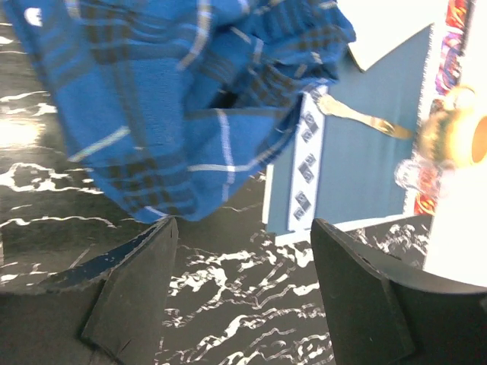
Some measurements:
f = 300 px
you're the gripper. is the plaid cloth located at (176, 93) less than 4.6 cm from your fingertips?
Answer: no
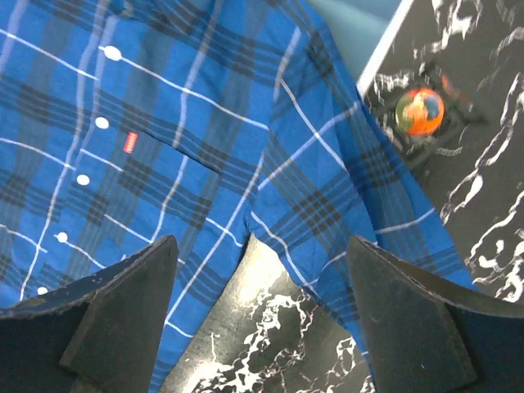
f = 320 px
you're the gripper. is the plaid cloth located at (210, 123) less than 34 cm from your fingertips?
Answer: yes
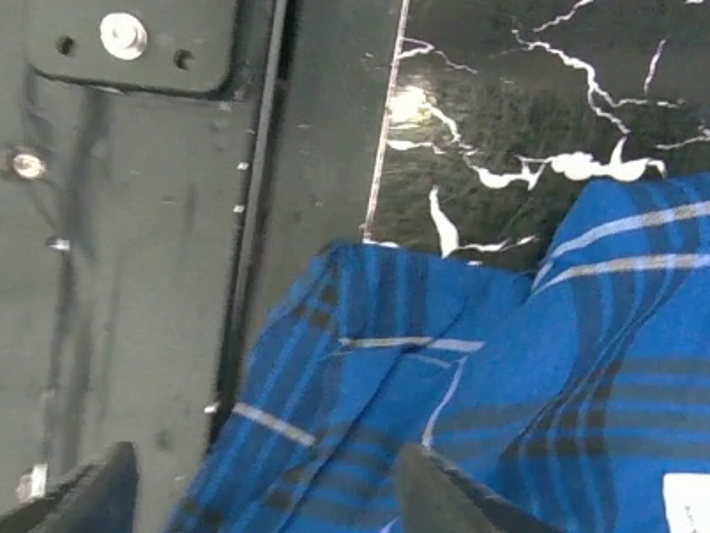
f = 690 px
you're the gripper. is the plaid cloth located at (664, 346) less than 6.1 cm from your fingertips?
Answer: no
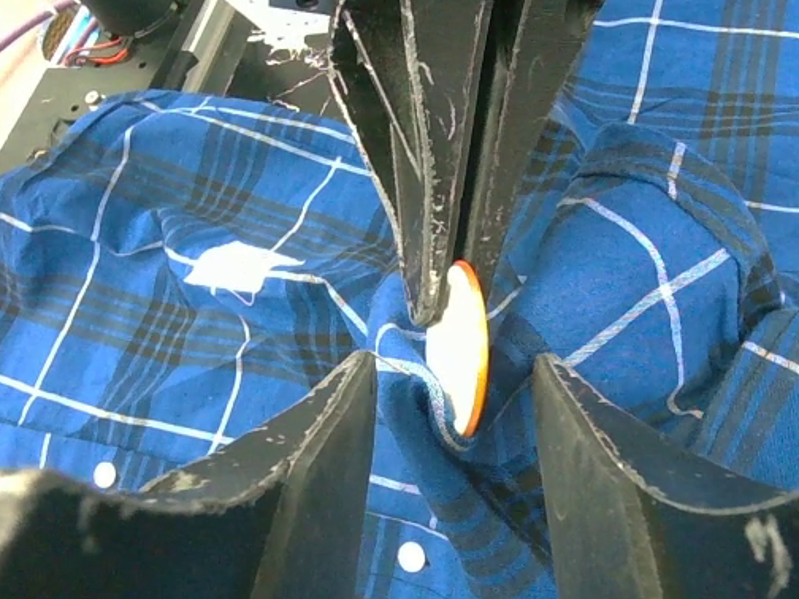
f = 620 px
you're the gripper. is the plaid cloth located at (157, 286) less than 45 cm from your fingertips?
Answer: yes
